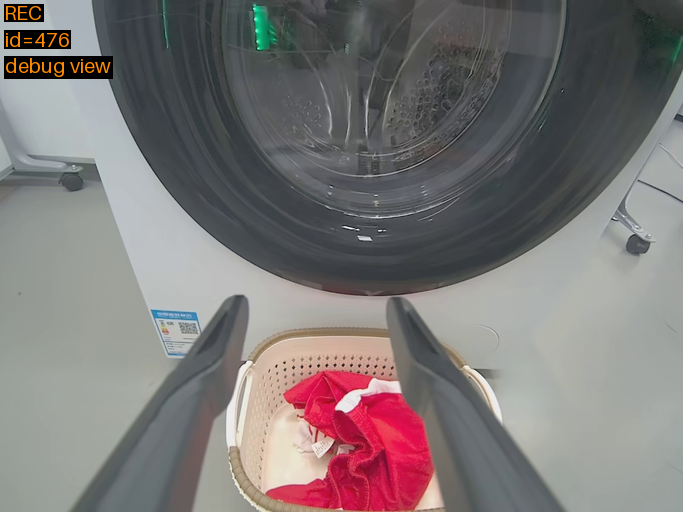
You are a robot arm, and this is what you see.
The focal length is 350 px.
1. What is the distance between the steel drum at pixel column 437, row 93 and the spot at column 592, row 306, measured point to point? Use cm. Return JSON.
{"answer_cm": 69.4}
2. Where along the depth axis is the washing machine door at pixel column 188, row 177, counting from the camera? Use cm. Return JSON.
{"answer_cm": 32.9}
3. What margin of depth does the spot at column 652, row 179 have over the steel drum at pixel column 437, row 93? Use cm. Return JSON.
{"answer_cm": 112.6}
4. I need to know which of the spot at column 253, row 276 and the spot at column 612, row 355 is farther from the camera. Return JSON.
{"answer": "spot at column 612, row 355"}
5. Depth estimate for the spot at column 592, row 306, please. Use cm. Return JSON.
{"answer_cm": 78.8}
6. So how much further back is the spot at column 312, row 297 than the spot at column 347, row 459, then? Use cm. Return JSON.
{"answer_cm": 7.0}
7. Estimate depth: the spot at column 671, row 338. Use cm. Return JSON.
{"answer_cm": 73.0}
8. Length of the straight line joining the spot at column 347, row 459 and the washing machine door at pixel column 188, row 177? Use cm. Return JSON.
{"answer_cm": 34.9}
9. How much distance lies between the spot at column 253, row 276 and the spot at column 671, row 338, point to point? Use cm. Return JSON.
{"answer_cm": 86.0}
